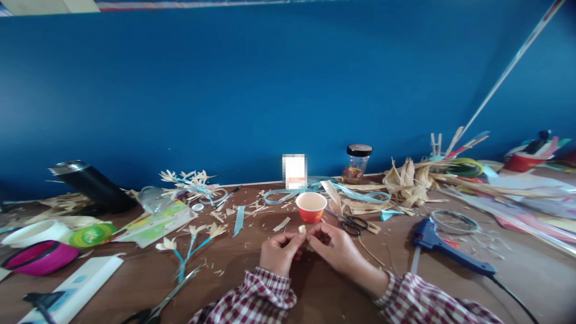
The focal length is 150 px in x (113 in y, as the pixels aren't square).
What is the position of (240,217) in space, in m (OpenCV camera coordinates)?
(-0.133, 0.208, 0.404)

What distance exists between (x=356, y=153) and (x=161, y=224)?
60.6cm

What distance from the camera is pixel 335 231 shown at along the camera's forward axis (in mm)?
274

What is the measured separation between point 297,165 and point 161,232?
17.28 inches

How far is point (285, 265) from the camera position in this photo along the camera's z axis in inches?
9.11

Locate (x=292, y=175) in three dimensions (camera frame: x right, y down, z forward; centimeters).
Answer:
(1.7, 6.1, 49.3)

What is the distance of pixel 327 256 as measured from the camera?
0.238m

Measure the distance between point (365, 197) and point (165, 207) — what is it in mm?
623

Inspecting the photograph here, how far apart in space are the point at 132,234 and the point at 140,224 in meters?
0.034

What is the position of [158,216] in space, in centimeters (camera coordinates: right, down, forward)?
(-37.9, 21.1, 42.0)

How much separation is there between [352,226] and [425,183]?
306 mm

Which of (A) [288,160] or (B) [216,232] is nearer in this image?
(B) [216,232]

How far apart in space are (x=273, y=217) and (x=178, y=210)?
0.291 meters

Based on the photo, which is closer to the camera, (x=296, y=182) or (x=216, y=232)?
(x=216, y=232)

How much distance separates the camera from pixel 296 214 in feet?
1.324

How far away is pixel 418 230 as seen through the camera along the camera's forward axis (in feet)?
1.094

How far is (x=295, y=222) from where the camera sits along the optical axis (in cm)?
38.1

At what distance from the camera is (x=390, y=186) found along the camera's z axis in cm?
48.0

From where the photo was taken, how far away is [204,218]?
41.3cm

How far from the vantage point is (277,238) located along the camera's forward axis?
280mm
